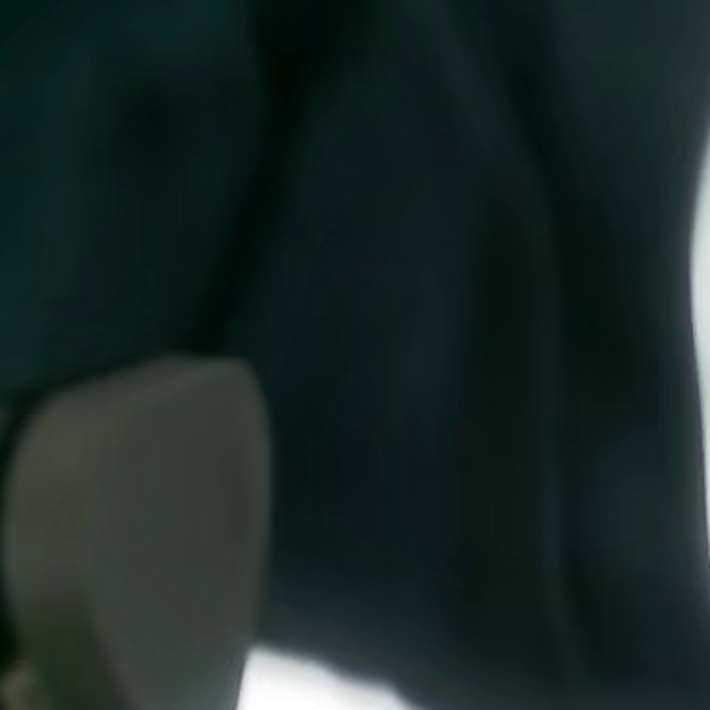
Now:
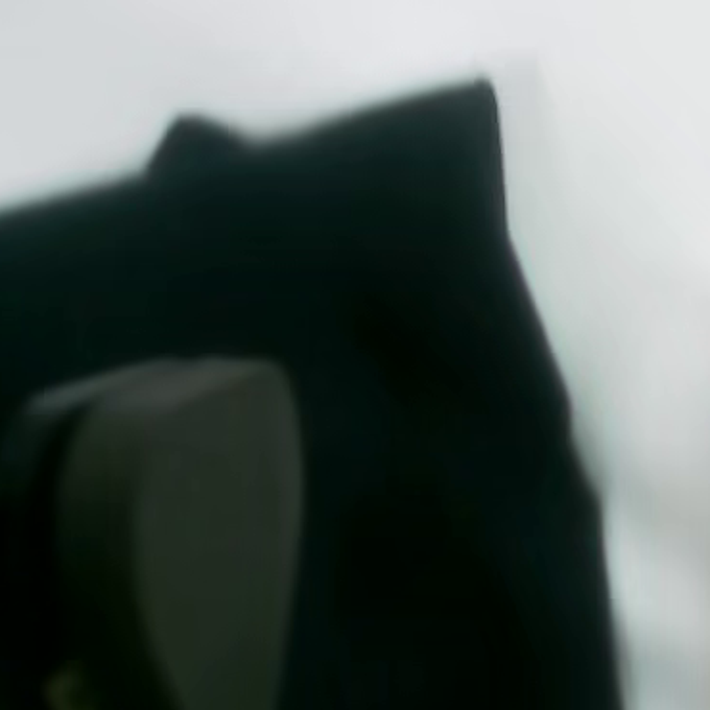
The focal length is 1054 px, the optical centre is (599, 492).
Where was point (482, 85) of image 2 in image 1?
out of view
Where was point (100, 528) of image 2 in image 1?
on the gripper
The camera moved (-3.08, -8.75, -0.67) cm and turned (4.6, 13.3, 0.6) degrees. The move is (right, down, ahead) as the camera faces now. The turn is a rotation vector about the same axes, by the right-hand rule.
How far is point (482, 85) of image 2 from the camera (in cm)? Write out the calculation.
Match in image 1: out of view, so can't triangulate
Estimated depth ≈ 19.7 cm
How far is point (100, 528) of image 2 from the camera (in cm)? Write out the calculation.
Match in image 1: it moves with the camera, so can't triangulate
Estimated depth ≈ 7.4 cm
